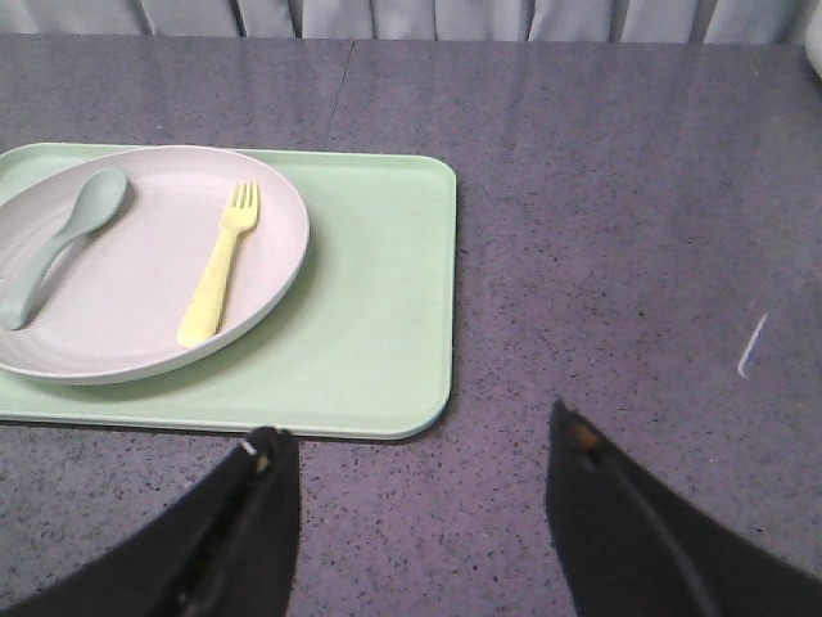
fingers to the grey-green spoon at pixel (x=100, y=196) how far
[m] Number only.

0.43

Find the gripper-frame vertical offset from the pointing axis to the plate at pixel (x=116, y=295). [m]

down 0.08

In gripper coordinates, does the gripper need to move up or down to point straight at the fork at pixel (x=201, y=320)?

down

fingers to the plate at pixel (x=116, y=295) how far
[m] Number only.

0.35

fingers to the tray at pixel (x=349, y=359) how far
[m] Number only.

0.26

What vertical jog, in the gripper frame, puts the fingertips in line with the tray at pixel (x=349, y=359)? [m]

down 0.10

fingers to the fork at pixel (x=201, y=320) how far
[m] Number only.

0.31

